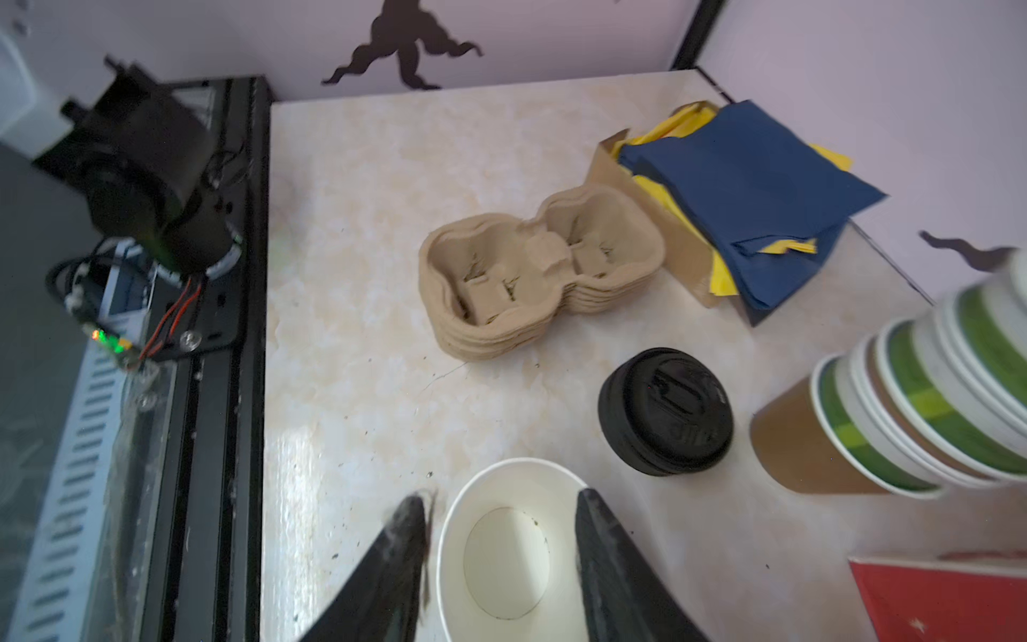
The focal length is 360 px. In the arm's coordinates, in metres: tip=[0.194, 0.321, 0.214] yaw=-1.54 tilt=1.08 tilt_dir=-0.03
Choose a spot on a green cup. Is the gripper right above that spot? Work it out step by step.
Green cup: pixel (506, 560)
Where the gripper would land: (468, 551)
Gap right in the picture ≈ 0.028 m
Gap up in the picture ≈ -0.006 m
Picture right, in the arm's axes = (cos(yaw), sin(yaw)) = (cos(-1.54), sin(-1.54)) = (0.031, -1.000)
Picture up, in the arm's axes = (-sin(yaw), cos(yaw)) = (1.000, 0.031)
Move = gap right * picture right + gap up * picture up = 0.028 * (0.031, -1.000) + (-0.006) * (1.000, 0.031) = (-0.005, -0.028) m
Goal = tip + move = (0.194, 0.321) + (-0.005, -0.028) = (0.189, 0.293) m
Length of the move = sqrt((-0.005)^2 + (-0.028)^2) = 0.028 m
Lined up (within 0.02 m)? 0.028 >= 0.02, so no
